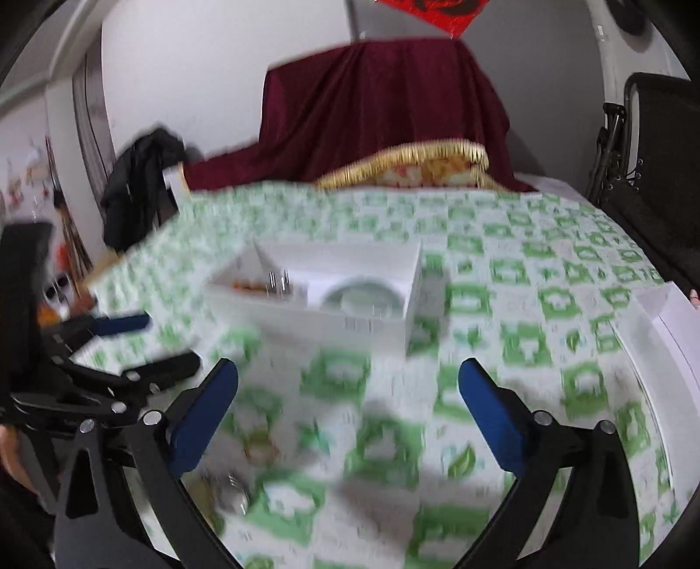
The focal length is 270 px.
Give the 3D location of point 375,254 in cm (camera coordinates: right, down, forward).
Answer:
(2.5, -3.0, 24.3)

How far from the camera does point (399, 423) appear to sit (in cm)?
14.6

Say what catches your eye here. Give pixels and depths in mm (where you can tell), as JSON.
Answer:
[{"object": "silver ring", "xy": [233, 494]}, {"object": "box", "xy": [306, 319], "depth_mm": 187}, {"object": "gold ring", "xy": [260, 448]}, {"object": "dark jacket", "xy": [140, 184], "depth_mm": 767}]

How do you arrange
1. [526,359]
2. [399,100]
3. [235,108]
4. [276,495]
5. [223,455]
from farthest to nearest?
[235,108] > [399,100] > [526,359] > [223,455] > [276,495]

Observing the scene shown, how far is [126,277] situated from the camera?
1.201 feet

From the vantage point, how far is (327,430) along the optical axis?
0.488ft

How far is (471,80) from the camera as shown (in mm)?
307

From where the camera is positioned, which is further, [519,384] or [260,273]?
[260,273]

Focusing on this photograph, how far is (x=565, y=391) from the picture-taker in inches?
5.04

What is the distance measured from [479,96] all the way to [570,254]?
11.73 inches

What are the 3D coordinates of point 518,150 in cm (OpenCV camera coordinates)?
(48.7, -38.9, 58.2)

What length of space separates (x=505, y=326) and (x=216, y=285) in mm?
258

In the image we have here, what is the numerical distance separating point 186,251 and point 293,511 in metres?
0.420

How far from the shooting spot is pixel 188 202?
0.584 metres

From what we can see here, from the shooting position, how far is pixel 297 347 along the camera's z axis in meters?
0.207

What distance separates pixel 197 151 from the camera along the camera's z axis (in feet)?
2.990

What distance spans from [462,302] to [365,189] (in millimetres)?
342

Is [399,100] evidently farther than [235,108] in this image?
No
